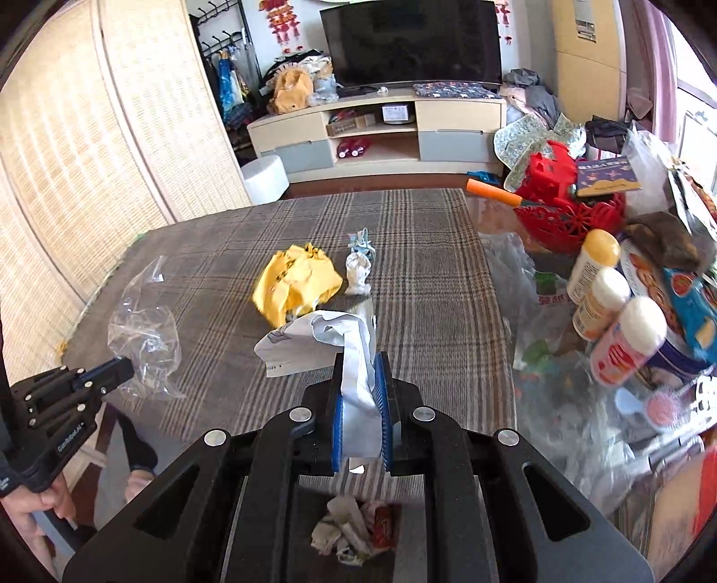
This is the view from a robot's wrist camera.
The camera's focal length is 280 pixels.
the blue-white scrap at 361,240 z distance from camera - 0.398 metres
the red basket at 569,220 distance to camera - 0.267 metres
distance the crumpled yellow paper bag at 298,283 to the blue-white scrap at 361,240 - 0.153 metres
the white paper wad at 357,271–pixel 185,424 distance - 0.302 metres
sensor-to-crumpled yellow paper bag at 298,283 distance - 0.277 metres
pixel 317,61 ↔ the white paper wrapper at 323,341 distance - 1.834 metres
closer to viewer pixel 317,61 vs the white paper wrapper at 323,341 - the white paper wrapper at 323,341
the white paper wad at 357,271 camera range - 0.360 metres
